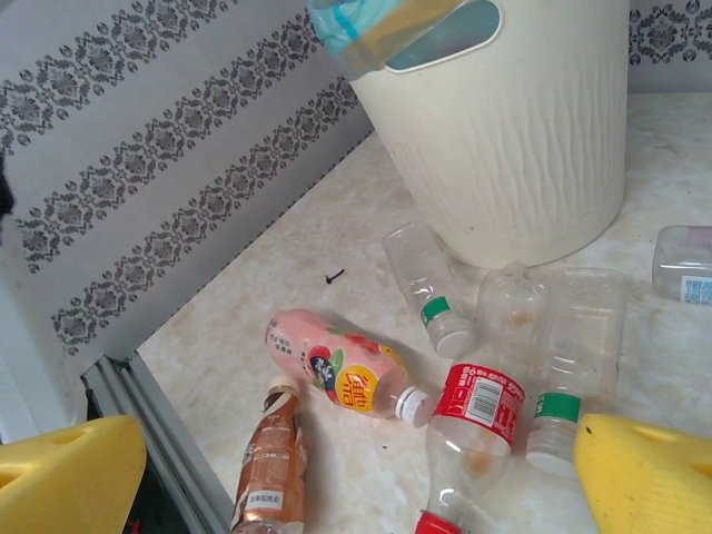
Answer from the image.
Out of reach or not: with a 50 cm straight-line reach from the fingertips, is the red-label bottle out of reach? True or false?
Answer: False.
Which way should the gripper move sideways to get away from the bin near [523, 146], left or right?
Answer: Left.
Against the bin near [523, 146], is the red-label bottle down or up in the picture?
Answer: Down.
